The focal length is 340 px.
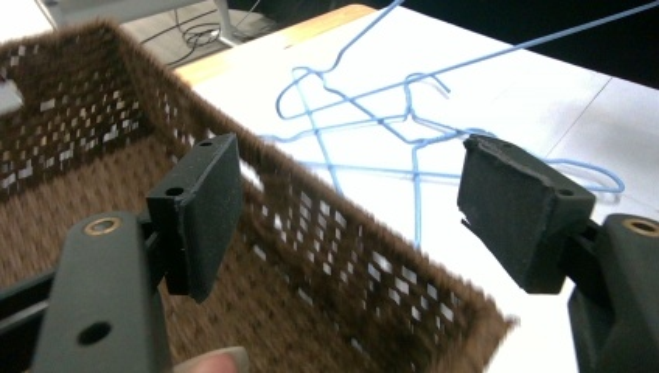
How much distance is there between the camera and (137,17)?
155.6 cm

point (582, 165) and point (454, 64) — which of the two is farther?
point (454, 64)

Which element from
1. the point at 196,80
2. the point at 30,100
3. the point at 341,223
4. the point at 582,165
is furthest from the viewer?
the point at 196,80

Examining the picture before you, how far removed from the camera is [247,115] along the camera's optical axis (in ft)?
1.311

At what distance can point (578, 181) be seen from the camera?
0.339 meters

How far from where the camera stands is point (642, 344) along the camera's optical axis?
51 millimetres

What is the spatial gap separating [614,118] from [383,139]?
30.1 centimetres

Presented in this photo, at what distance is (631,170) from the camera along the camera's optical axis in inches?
13.92

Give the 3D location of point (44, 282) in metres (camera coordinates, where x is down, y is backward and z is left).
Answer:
(0.019, -0.066, 0.056)

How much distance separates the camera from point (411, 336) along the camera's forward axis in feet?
0.597

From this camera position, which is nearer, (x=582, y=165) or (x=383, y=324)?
(x=383, y=324)

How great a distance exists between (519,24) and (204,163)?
0.939 meters

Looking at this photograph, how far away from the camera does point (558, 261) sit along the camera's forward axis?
79 mm

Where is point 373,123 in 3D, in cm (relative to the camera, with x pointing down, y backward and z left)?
(-7.3, -39.7, -5.4)

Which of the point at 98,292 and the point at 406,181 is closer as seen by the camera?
the point at 98,292

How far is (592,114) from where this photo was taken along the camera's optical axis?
0.423 m

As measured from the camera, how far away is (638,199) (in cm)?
32.4

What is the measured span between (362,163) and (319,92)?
14.4 centimetres

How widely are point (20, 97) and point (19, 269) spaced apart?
0.144 m

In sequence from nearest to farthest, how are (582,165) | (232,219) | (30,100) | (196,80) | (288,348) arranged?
(232,219) < (288,348) < (30,100) < (582,165) < (196,80)

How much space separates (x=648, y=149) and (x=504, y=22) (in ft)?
1.873

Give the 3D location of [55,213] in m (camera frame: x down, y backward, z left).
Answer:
(0.025, -0.294, 0.241)

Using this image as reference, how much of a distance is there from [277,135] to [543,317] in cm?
29.1
